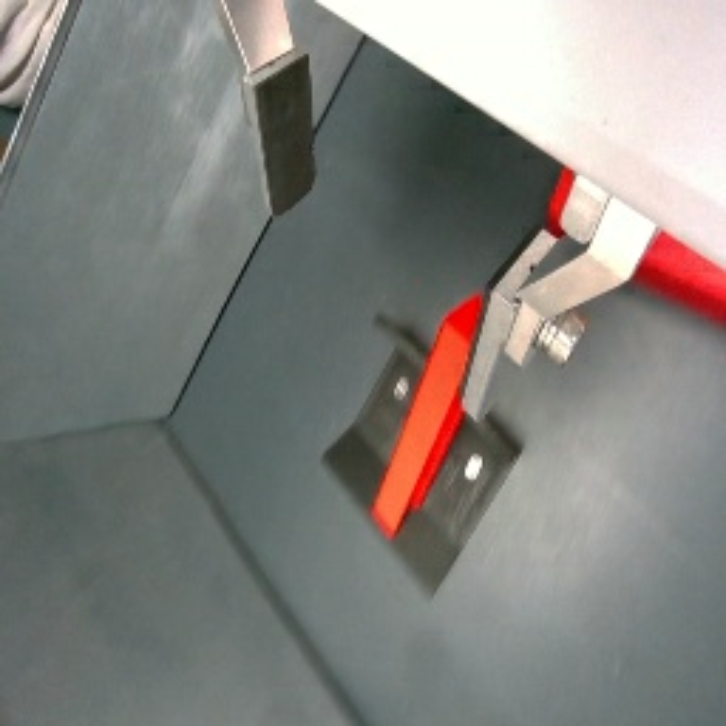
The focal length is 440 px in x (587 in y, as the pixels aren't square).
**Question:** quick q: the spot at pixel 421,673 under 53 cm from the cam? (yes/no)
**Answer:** Yes.

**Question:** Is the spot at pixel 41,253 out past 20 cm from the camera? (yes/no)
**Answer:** Yes.

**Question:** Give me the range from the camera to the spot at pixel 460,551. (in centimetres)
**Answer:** 35.0 cm.

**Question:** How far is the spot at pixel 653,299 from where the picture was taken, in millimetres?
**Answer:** 316 mm.

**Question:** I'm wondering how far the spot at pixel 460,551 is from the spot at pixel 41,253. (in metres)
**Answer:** 0.430 m.

